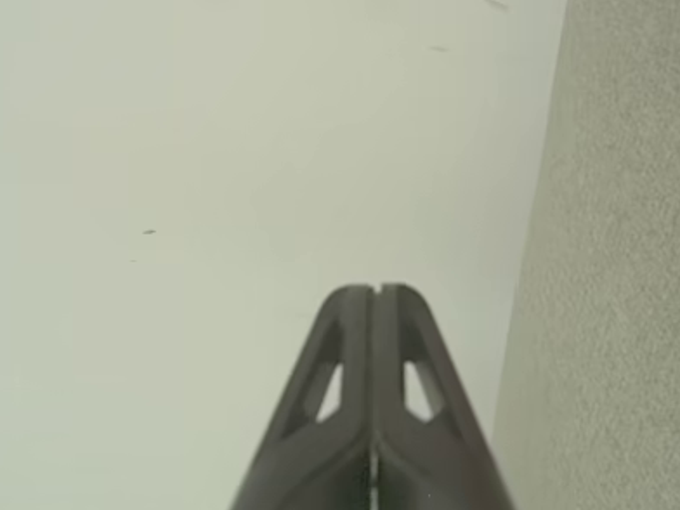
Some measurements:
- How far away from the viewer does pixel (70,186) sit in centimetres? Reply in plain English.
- It's 57.9 centimeters away.
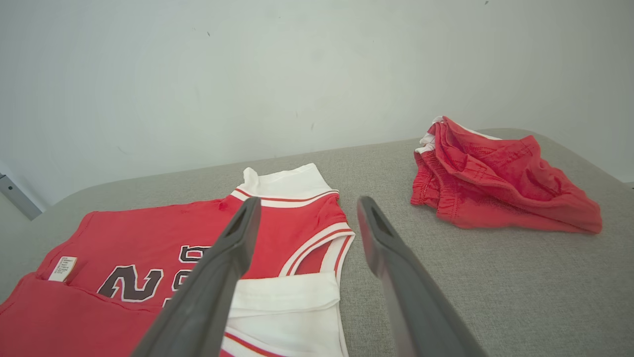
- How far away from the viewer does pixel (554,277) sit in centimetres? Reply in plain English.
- It's 19.8 centimeters away.
